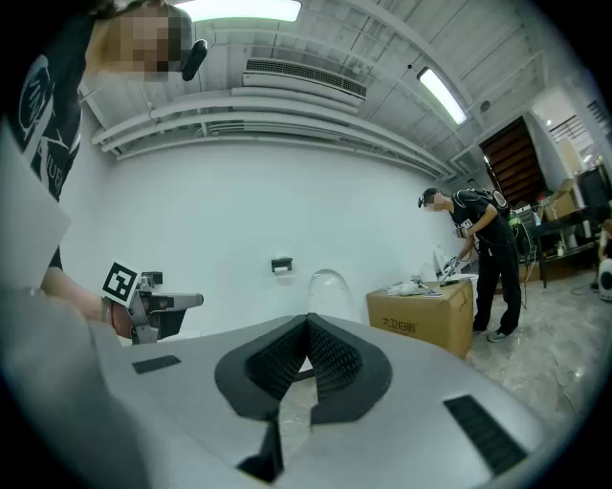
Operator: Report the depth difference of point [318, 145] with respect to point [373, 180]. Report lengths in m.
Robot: -0.25 meters.
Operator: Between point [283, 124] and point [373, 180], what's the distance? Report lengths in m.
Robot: 1.39 meters.
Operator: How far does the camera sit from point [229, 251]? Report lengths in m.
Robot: 1.12 meters.
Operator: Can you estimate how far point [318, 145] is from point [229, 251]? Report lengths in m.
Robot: 1.61 meters.
